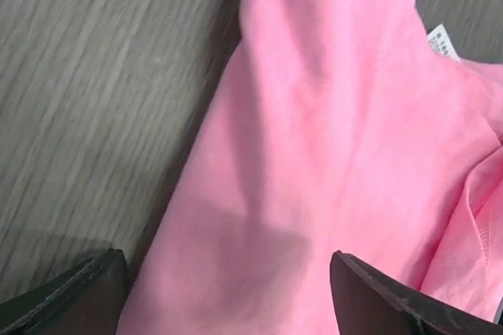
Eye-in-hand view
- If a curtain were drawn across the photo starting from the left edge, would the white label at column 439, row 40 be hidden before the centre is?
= no
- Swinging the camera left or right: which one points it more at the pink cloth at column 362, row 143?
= right
